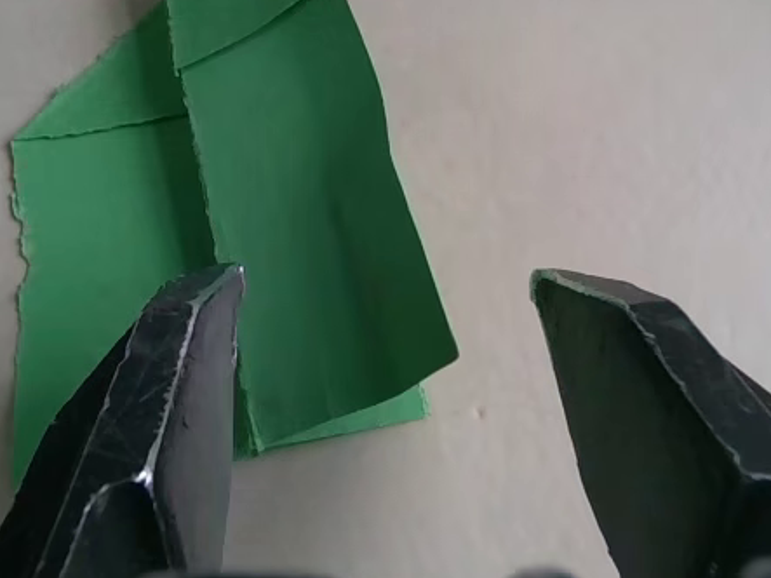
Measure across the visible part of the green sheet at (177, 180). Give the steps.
True span ~ 7.7 cm
Edges: (18, 216), (385, 135)
Span in pixels = sqrt((385 - 18)**2 + (216 - 135)**2) = 376 px
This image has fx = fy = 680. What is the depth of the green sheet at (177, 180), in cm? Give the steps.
Distance = focal length * true span / span in pixels = 680 * 7.7 / 376 = 13.9 cm
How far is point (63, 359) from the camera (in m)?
0.125
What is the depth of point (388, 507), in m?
0.115
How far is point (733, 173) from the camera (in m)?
0.147
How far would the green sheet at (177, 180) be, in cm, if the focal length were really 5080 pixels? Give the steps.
Distance = focal length * true span / span in pixels = 5080 * 7.7 / 376 = 104.0 cm
